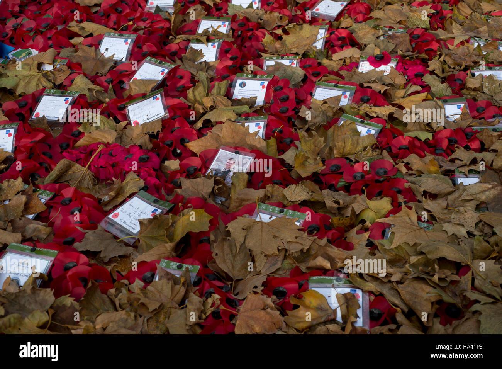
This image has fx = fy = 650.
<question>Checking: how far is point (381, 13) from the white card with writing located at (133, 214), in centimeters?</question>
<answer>Around 110.8 cm.</answer>
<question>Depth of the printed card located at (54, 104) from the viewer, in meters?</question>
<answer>Its depth is about 1.746 m.</answer>
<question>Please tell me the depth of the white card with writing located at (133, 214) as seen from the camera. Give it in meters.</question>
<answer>It's roughly 1.409 m from the lens.</answer>
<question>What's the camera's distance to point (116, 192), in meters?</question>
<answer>Maybe 1.456 m.</answer>
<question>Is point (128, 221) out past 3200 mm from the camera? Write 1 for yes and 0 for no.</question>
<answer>0</answer>
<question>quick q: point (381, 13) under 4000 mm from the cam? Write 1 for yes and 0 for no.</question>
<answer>1</answer>
